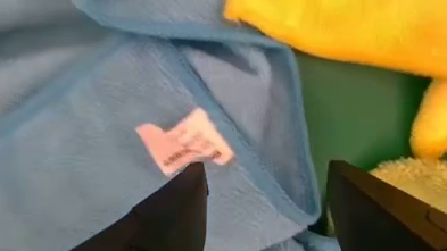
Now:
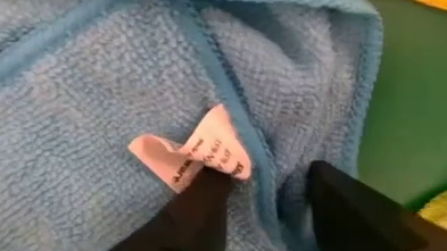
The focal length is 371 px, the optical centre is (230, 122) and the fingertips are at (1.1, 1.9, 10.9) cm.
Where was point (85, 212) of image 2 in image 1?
[104, 192]
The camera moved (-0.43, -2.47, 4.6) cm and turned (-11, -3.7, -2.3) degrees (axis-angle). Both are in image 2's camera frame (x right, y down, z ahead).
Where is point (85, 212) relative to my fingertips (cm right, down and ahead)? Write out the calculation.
Match in image 1: (104, 192)
Lens distortion: small
Without the rotation = (104, 192) rotated by (11, 3.7, 2.3) degrees = (131, 115)
Shift in y = 115 - 212 = -97 px
Pixels from centre = 115 - 122 = -7 px
Depth = (focal length * move down - pixels from centre * move ahead) / shift = (371 * (-2.47) - (-7) * 4.6) / (-97) = (-916.37 - (-32.2)) / (-97) = -884.17 / (-97) = 9.1 cm
Right of the camera = (x - centre x) * depth / focal length = (85 - 230) * 9.1 / 371 = -3.6 cm
Down from the camera = (y - centre y) * depth / focal length = (212 - 122) * 9.1 / 371 = 2.2 cm
From the fingertips = (right, down, depth) - fingertips = (-3.6, 2.2, 9.1) - (1.1, 1.9, 10.9) = (-4.7, 0.3, -1.8) cm
If I closed now, would that point be between the fingertips? maybe
